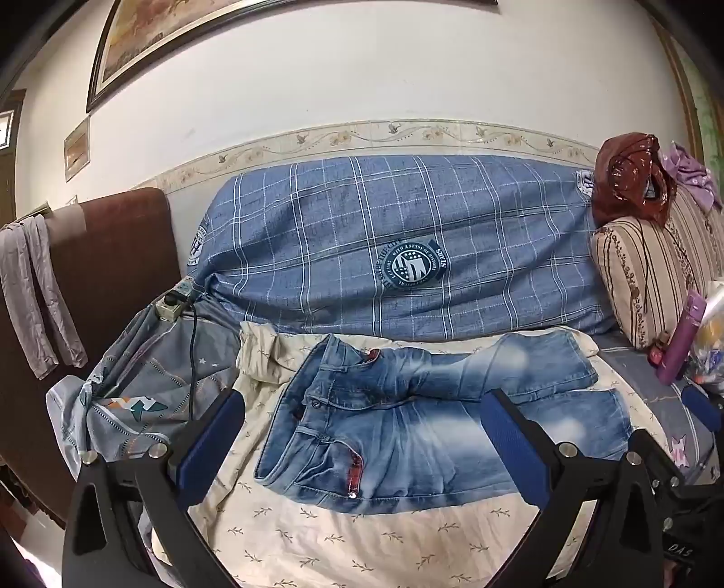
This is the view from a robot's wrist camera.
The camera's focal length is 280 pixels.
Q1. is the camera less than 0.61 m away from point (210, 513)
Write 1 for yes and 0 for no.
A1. 1

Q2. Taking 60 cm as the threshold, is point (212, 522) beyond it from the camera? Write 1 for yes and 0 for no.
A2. 0

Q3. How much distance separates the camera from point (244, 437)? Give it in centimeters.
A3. Roughly 39.4 cm from the viewpoint.

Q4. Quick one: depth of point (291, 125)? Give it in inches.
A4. 29.0 in or so.

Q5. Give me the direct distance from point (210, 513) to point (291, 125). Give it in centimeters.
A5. About 99.7 cm, straight-line.

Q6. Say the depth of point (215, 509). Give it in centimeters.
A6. Estimated at 27.1 cm.

